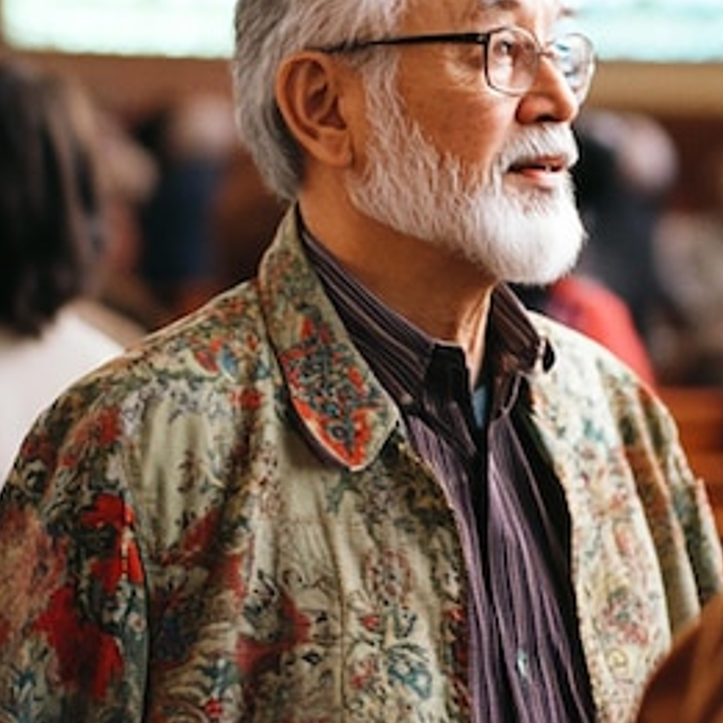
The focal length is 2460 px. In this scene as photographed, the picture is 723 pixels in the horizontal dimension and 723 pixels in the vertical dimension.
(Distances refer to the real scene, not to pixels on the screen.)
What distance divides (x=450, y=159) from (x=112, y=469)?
1.27 feet

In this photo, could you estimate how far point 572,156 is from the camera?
78.9 inches

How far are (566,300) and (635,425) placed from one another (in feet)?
5.43

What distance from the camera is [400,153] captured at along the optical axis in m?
1.92

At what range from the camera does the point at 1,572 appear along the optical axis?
1755mm

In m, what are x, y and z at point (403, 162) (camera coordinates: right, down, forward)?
(0.03, -0.16, 1.93)

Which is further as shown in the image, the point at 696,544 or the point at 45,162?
the point at 45,162

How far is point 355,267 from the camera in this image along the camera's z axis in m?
1.96

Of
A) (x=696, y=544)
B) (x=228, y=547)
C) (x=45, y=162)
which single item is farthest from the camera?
(x=45, y=162)

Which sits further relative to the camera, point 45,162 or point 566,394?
point 45,162

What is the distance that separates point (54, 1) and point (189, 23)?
1.81 feet

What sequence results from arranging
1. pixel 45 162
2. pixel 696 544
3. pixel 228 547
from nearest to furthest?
pixel 228 547 → pixel 696 544 → pixel 45 162

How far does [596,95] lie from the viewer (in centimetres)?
1017

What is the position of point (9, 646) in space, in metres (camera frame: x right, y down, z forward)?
(-0.24, 0.20, 1.73)

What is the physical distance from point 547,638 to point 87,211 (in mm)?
984

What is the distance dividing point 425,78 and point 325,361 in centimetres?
26

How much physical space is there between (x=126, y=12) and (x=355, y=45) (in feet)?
26.7

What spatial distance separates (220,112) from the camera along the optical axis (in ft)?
30.1

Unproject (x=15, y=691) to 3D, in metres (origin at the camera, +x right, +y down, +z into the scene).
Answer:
(-0.24, 0.22, 1.72)

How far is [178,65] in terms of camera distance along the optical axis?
9891mm

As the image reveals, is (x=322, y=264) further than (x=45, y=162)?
No

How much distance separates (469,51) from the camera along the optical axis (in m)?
1.95

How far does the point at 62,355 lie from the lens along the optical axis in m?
2.73
